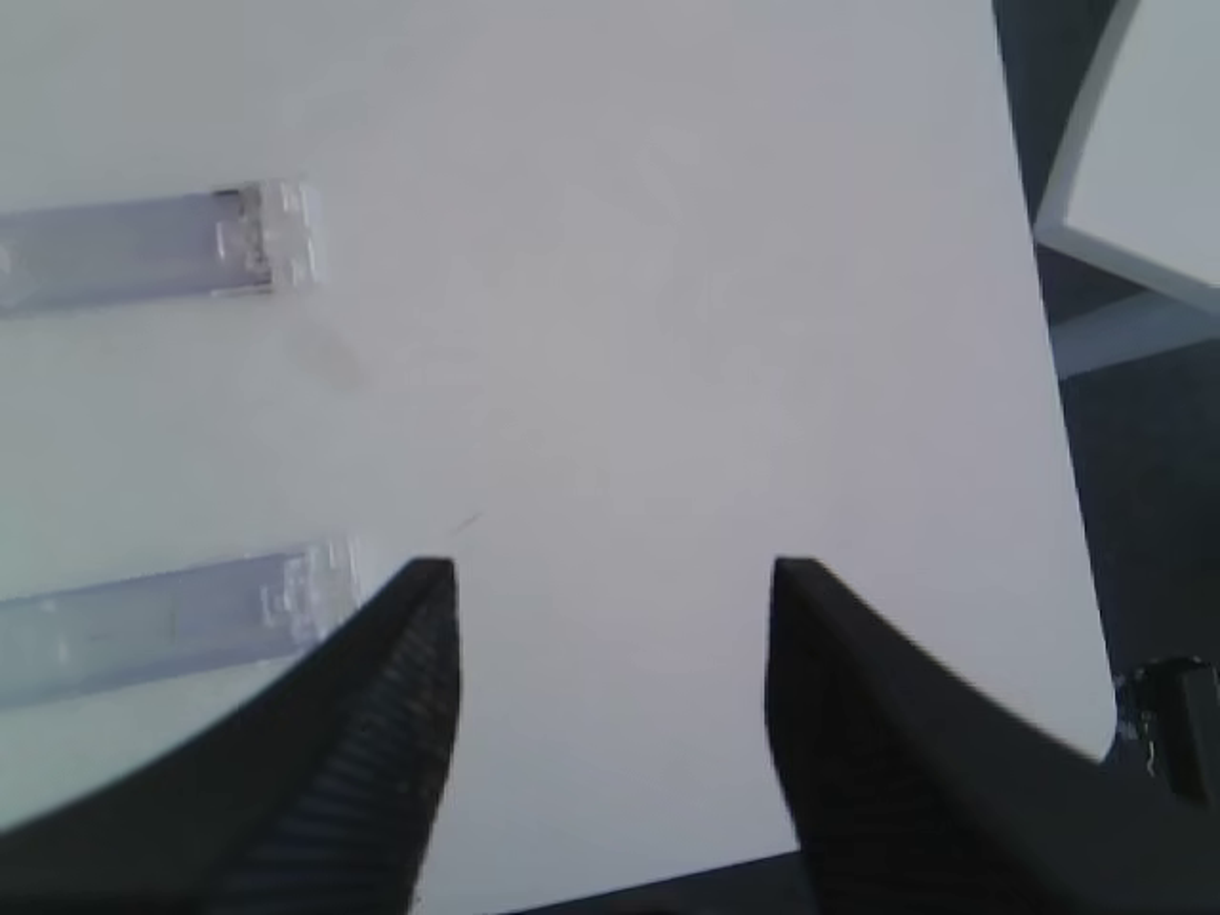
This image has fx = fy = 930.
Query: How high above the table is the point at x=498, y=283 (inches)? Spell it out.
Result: Zero inches
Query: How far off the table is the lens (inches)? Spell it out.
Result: Thirteen inches
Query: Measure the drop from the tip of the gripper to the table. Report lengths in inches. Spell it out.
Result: Eight inches
